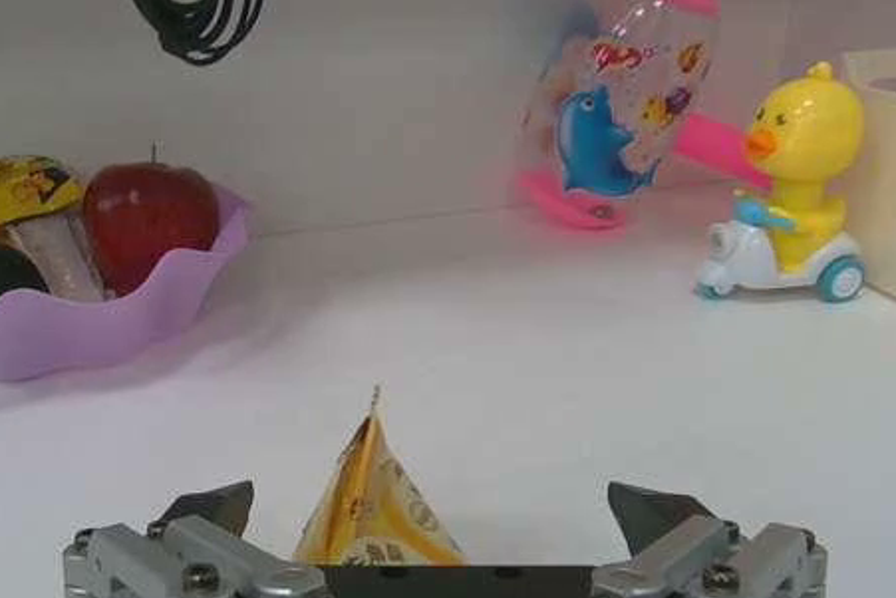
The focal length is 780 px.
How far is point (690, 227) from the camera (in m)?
0.546
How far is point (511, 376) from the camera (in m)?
0.375
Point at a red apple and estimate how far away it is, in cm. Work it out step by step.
Pixel: (148, 217)
Opposite edges: (91, 245), (205, 181)
Size in pixels = sqrt((205 - 91)^2 + (245 - 181)^2) = 131 px
Actual size: about 7.1 cm
Depth = focal length * actual size / size in pixels = 780 * 7.1 / 131 = 42.3 cm
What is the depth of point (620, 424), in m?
0.335
